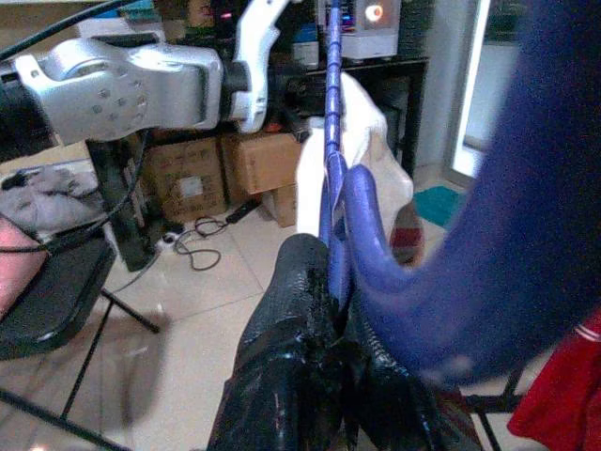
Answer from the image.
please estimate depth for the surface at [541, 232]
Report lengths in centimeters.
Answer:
4.5
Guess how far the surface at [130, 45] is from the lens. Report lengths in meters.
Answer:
0.264
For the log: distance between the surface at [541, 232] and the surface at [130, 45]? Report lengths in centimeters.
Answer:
29.1
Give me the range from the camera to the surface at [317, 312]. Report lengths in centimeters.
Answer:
6.8
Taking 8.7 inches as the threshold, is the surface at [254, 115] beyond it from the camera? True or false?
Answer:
True.
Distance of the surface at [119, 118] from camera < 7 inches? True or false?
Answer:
False.
